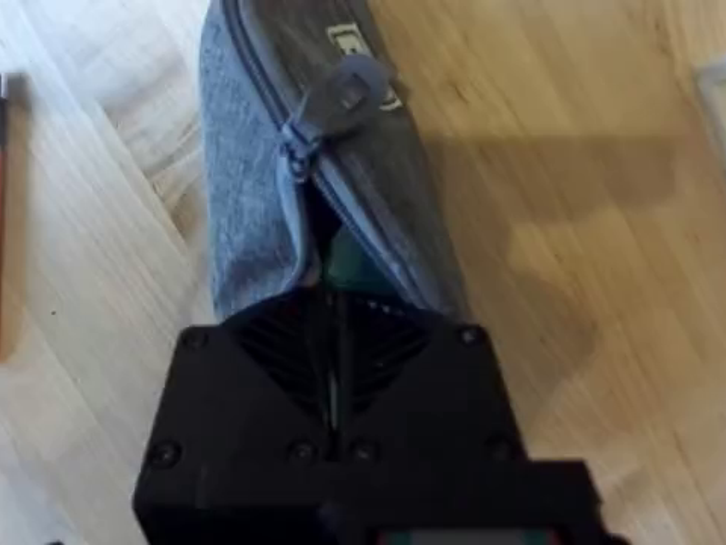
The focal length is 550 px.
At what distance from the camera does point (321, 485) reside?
0.098 metres

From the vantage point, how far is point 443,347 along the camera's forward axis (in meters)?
0.140

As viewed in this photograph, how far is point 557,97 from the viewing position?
0.254m

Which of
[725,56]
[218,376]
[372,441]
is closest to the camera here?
[372,441]

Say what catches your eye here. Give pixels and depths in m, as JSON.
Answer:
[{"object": "bag", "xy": [251, 182], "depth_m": 0.201}]

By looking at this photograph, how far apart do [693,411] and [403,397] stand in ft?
0.701

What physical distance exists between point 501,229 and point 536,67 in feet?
0.243

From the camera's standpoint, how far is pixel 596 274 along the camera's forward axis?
265 mm

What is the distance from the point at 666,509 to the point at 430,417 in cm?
22.6

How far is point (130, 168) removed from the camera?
0.856 ft

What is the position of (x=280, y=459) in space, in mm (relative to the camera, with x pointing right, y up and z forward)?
(-16, -36, 106)

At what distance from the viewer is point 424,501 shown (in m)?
0.095

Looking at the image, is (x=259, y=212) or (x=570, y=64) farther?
(x=570, y=64)

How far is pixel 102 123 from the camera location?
258mm

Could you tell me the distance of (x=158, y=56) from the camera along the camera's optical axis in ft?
0.833

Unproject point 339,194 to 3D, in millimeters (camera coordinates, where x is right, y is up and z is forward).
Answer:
(-8, 26, 184)

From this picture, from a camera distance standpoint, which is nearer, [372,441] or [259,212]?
[372,441]

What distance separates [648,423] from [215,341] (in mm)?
224
